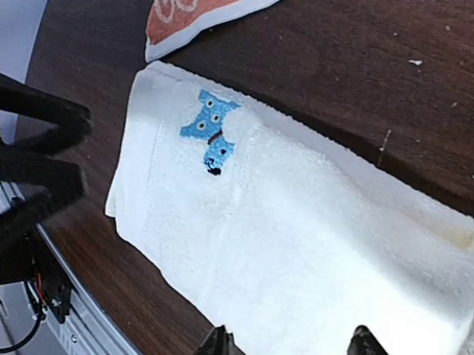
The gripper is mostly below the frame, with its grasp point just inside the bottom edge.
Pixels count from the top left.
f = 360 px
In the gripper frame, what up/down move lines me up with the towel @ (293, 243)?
0.024 meters down.
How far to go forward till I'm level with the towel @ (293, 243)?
0.079 meters.
